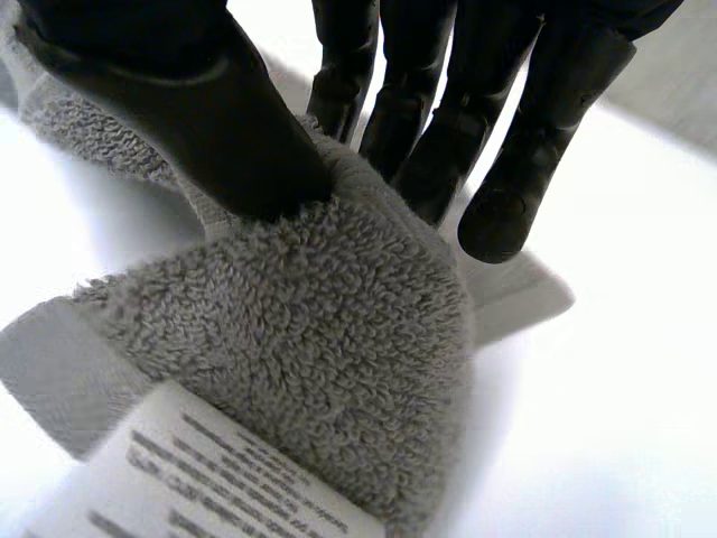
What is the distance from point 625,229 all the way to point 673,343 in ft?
0.387

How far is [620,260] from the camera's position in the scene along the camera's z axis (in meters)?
0.324

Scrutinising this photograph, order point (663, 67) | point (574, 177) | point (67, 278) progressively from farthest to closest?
1. point (663, 67)
2. point (574, 177)
3. point (67, 278)

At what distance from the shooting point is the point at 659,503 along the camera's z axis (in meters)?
0.197

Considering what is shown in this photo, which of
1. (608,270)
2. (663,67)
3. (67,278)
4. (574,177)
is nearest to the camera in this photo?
(67,278)

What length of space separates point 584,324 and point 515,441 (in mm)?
101

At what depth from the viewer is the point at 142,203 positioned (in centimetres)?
23.6

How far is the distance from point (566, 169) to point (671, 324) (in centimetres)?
17.8

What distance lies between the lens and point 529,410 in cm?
21.2

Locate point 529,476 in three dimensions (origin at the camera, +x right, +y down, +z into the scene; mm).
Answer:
(76, 92, 190)

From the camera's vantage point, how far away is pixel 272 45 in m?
0.436

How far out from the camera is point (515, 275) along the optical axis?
0.906 feet

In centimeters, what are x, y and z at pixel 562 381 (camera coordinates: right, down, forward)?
(10.9, 6.1, 22.9)

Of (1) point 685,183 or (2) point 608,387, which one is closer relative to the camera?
(2) point 608,387

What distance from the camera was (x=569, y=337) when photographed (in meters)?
0.253

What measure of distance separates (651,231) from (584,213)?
68 millimetres

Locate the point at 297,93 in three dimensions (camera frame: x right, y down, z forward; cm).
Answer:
(-4.8, -14.5, 37.1)

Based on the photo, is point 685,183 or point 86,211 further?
point 685,183

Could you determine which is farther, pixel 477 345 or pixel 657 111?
pixel 657 111

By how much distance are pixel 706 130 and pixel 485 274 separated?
48.8cm

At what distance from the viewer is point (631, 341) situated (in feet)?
0.871

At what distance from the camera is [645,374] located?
0.820ft

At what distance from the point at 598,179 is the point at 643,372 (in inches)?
8.99
